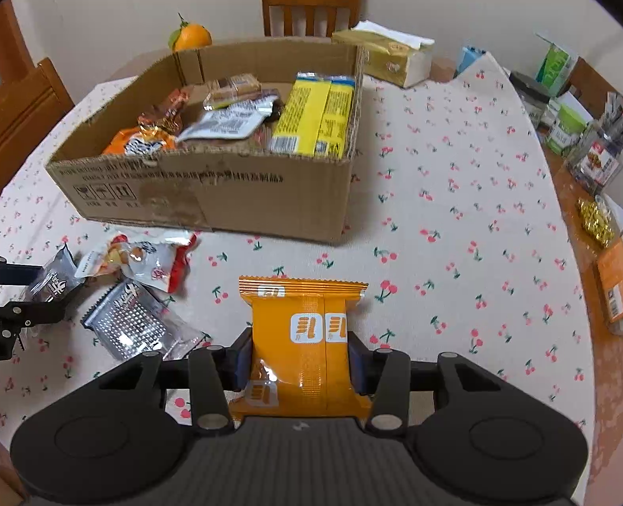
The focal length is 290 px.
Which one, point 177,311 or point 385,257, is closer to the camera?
point 177,311

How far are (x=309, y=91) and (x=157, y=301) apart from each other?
24.1 cm

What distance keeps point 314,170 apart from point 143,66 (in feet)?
1.870

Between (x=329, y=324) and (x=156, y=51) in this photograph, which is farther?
(x=156, y=51)

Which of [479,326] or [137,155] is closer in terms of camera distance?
[137,155]

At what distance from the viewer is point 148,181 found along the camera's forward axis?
0.170m

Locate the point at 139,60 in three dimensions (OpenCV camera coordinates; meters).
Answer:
(-0.385, -0.450, 0.480)

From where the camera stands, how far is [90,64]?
104.0cm

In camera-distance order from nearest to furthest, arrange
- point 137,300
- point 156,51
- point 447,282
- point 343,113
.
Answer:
1. point 137,300
2. point 447,282
3. point 343,113
4. point 156,51

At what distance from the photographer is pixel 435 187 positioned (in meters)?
0.246

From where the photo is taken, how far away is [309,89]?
0.271 meters

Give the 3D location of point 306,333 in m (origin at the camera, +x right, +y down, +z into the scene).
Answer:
(-0.002, 0.036, 0.130)

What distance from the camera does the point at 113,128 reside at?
235 millimetres

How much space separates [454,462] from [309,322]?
3.88 inches

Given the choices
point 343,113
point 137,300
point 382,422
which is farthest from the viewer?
point 343,113

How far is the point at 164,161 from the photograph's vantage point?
153 mm

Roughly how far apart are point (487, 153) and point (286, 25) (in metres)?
1.020

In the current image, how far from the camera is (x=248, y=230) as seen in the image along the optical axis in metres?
0.206

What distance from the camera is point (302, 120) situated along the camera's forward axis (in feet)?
0.794

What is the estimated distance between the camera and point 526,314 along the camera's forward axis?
0.181m

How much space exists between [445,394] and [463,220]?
196mm

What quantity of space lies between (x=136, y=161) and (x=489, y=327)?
0.260 meters

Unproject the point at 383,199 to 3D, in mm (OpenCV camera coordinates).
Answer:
(59, -44, 235)
